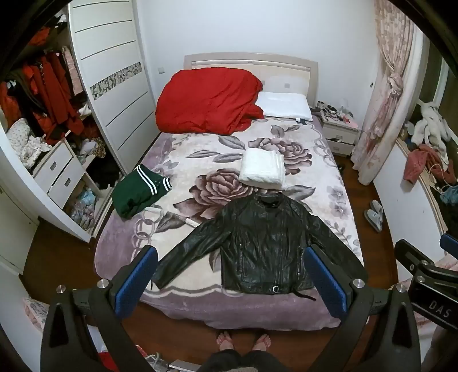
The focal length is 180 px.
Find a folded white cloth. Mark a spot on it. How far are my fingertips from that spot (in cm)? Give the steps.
Where the fingertips would meet: pixel (230, 239), depth ≈ 13.1 cm
Folded white cloth: pixel (261, 168), depth ≈ 89.2 cm
Forward = object depth − fingertip depth = 89.2 − 13.1 = 76.1 cm
Right of the fingertips ≈ 16.0 cm
Down from the fingertips ≈ -16.4 cm
Straight-line distance = √(forward² + right² + down²) = √(76.1² + 16.0² + (-16.4)²) = 79.5 cm
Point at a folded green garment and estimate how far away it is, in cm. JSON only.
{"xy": [137, 191], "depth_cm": 85.0}
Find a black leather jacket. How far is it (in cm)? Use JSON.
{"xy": [263, 246], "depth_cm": 69.8}
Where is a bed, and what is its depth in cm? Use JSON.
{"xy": [183, 309], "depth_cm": 56.8}
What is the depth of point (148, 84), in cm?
163.1
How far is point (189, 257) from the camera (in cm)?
67.4
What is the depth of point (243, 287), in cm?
59.9
